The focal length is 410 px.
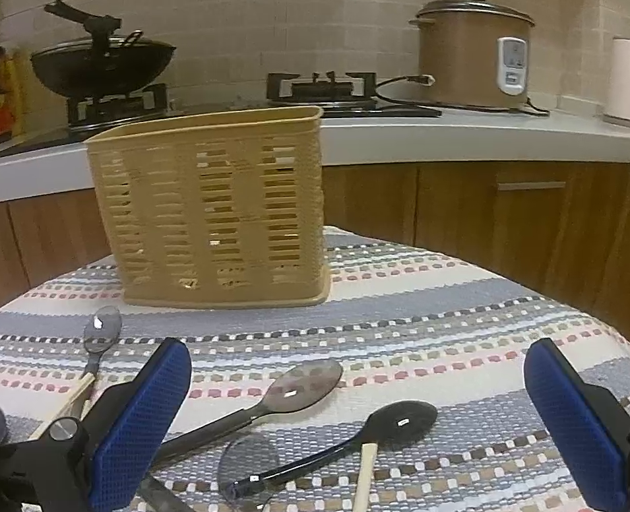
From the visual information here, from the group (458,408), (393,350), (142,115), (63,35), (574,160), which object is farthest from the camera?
(63,35)

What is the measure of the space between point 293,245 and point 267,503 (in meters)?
0.186

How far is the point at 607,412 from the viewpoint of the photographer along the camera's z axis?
6.5 cm

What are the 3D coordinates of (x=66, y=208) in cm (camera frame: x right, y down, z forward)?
(-34.6, -5.9, 48.3)

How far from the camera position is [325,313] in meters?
0.316

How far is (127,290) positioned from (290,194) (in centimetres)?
17.8

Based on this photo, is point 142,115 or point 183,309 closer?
point 183,309

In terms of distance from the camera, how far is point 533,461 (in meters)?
0.172

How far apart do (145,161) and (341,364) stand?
0.659ft

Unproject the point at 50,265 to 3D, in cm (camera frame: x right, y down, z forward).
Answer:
(-40.1, 2.0, 51.9)

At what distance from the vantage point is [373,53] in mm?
1019

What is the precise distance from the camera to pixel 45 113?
2.998ft

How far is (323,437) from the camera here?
21.0 cm

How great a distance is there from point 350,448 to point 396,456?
2.5cm

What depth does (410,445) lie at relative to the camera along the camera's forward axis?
0.198m

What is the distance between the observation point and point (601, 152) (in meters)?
0.569

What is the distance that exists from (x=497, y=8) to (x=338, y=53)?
461 millimetres

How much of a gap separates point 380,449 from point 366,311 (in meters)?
0.130

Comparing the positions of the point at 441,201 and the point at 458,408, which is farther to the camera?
the point at 441,201

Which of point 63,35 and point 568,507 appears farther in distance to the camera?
point 63,35

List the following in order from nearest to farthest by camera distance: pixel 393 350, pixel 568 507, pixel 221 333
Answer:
pixel 568 507
pixel 393 350
pixel 221 333

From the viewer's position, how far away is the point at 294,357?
273 millimetres

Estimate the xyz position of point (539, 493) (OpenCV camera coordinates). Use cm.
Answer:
(10.7, 12.2, 15.4)
